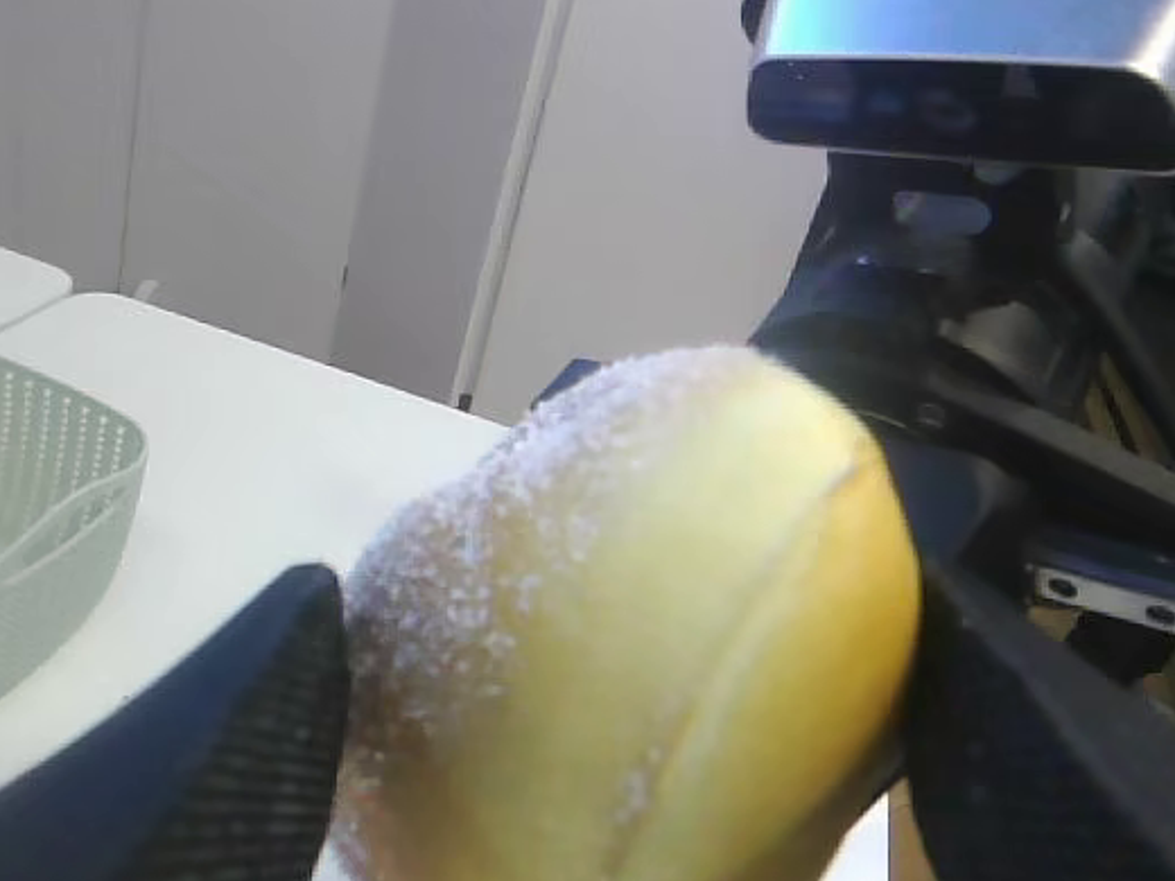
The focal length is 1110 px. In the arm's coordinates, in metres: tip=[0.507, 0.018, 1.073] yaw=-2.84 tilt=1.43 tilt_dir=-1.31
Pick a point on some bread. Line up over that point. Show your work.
Bread: pixel (649, 640)
Going straight down, the gripper lands at: (624, 644)
Error right in the image ≈ -0.003 m
Error up in the image ≈ -0.020 m
Image right, in the arm's axes = (cos(yaw), sin(yaw)) = (cos(-2.84), sin(-2.84)) = (-0.955, -0.297)
Image up, in the arm's axes = (-sin(yaw), cos(yaw)) = (0.297, -0.955)
Move = error right * image right + error up * image up = -0.003 * (-0.955, -0.297) + (-0.020) * (0.297, -0.955) = (-0.003, 0.020) m
Target = tip + move = (0.507, 0.018) + (-0.003, 0.020) = (0.504, 0.038) m
Distance to move = sqrt((-0.003)^2 + 0.020^2) = 0.02022 m
Already lined up (within 0.02 m)? 0.02022 >= 0.02, so no
